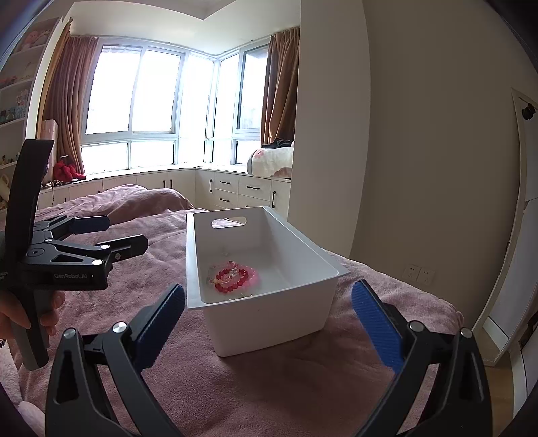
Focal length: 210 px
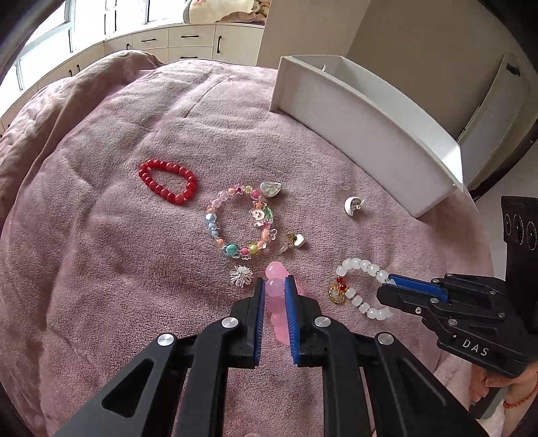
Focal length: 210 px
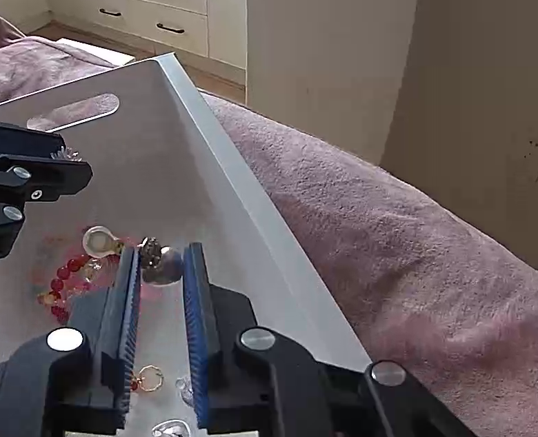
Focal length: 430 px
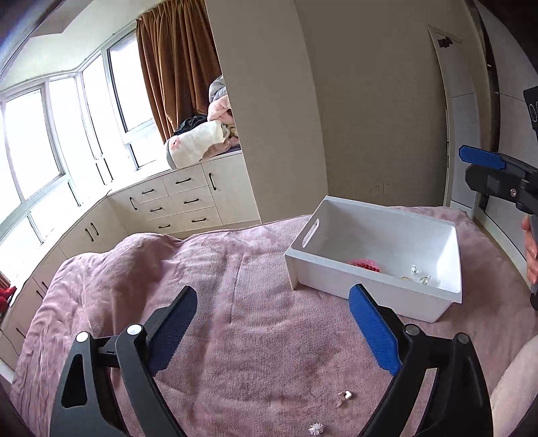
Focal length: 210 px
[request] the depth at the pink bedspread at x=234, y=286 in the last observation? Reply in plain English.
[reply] It's roughly 416 mm from the lens.
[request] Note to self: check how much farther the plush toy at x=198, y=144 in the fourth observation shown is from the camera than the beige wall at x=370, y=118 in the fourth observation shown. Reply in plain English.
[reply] I'd say 325 mm.
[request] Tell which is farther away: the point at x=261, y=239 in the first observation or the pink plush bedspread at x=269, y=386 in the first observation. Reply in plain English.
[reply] That would be the point at x=261, y=239 in the first observation.
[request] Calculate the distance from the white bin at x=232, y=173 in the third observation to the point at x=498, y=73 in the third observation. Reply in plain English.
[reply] It comes to 781 mm.
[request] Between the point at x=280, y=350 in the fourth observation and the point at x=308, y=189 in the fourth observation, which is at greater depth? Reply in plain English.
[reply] That would be the point at x=308, y=189 in the fourth observation.
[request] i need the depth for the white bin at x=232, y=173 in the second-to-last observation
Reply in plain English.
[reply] Maybe 228 mm.
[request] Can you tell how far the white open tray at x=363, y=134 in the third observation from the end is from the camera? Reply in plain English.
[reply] Depth: 227 mm.
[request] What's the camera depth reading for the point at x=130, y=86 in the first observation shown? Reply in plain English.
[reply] Looks like 1646 mm.
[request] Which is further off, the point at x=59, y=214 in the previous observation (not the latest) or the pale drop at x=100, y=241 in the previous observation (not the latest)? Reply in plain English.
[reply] It would be the point at x=59, y=214 in the previous observation (not the latest).
